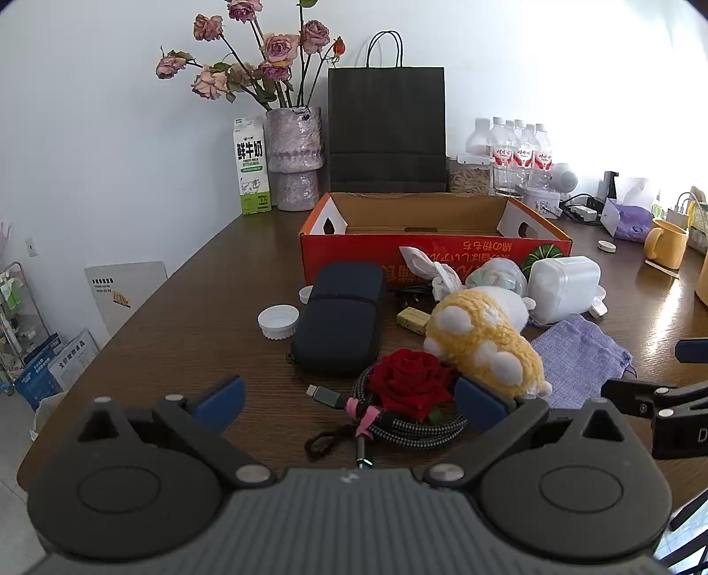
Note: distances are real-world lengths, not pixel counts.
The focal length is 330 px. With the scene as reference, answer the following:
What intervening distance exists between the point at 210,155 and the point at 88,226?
1.939 ft

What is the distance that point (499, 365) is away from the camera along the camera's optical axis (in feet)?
0.638

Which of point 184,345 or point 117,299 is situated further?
point 117,299

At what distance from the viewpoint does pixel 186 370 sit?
0.902 ft

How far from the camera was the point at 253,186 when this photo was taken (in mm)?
730

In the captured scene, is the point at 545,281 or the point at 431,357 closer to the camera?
the point at 431,357

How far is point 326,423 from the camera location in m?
0.225

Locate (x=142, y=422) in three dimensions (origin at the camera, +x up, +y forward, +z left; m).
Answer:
(-0.037, 0.077, 0.061)

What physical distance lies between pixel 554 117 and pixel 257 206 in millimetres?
815

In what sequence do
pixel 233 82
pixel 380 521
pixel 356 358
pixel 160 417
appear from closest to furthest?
1. pixel 380 521
2. pixel 160 417
3. pixel 356 358
4. pixel 233 82

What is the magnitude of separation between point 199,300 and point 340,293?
0.658 ft

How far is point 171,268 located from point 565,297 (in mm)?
1053

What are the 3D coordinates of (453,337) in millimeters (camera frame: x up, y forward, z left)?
(-29, 225, -73)

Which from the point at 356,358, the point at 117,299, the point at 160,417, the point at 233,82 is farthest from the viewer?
the point at 117,299

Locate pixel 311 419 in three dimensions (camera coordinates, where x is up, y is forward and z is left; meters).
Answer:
(-0.090, 0.228, 0.029)

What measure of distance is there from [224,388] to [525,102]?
0.911 metres

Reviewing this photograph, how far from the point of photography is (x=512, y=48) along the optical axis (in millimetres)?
587

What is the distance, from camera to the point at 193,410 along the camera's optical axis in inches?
3.64

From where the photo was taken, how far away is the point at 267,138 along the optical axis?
0.674 metres

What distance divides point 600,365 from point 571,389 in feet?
0.164

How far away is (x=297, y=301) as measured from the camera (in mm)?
380

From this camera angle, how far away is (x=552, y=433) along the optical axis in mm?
75

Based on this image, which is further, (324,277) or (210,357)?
(324,277)
